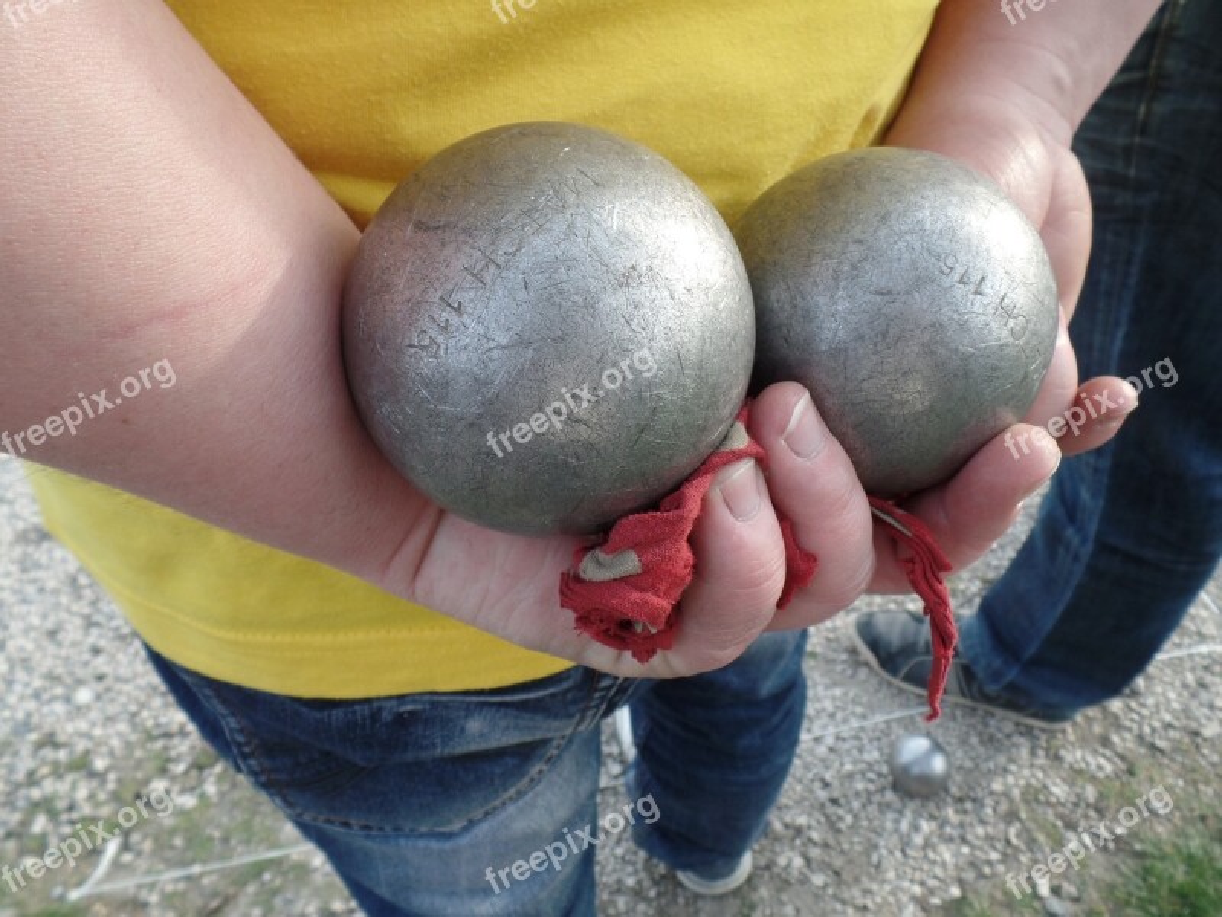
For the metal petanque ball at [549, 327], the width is 7 cm.
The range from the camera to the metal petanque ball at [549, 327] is 25 cm.
